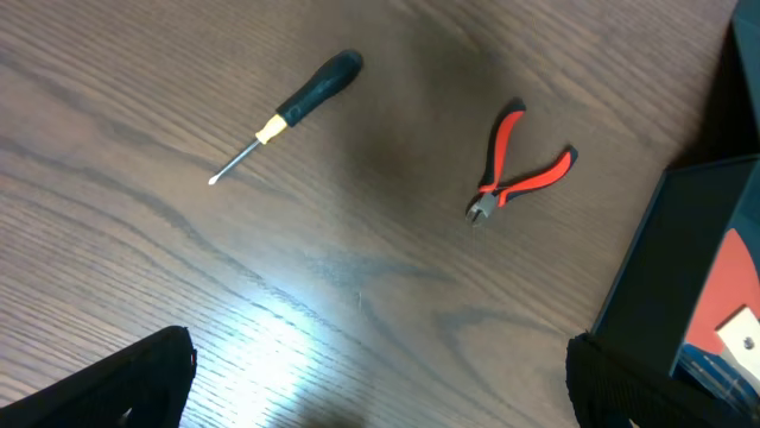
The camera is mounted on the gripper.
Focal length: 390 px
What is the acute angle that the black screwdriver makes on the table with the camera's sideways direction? Approx. 44 degrees
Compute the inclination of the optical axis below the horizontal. Approx. 84 degrees
